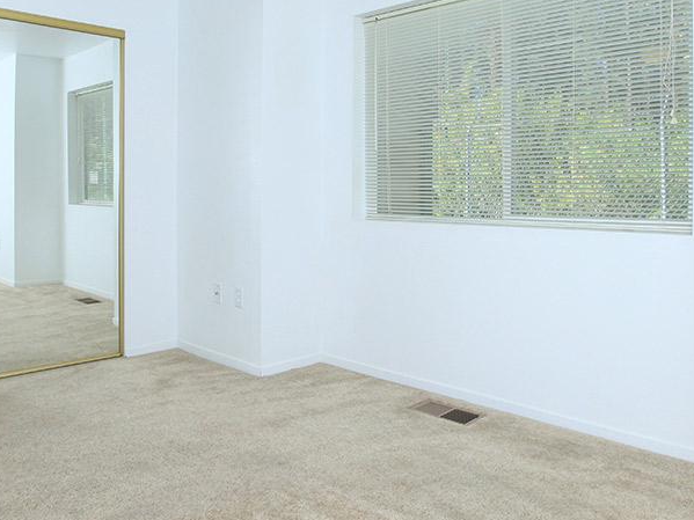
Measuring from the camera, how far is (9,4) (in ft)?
12.0

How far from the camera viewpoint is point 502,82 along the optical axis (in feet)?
10.8

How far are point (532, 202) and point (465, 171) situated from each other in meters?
0.43

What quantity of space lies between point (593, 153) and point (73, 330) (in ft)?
10.5

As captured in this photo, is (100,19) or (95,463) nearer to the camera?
(95,463)

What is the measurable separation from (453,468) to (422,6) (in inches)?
96.5

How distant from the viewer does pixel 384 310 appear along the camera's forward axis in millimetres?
3963

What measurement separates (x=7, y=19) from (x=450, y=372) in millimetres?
3233

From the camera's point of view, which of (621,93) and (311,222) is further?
(311,222)

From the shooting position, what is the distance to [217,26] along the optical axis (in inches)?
161

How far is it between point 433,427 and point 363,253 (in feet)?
4.10

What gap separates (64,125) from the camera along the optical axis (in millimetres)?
3984

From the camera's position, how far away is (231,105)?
13.2 feet

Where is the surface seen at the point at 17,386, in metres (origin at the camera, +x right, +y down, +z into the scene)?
(-1.86, 0.70, 3.73)

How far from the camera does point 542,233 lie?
10.4 feet

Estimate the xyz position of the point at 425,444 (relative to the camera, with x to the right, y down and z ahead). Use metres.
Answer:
(0.34, 0.80, 2.98)

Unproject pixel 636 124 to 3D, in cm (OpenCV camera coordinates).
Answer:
(126, -60, 285)

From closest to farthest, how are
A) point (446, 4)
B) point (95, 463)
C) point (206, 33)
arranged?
point (95, 463), point (446, 4), point (206, 33)

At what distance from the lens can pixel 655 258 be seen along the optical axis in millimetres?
2829

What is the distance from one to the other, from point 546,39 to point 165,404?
8.68ft

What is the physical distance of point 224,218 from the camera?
415 cm

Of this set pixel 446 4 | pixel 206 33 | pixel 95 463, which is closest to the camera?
pixel 95 463

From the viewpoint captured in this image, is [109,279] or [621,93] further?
[109,279]
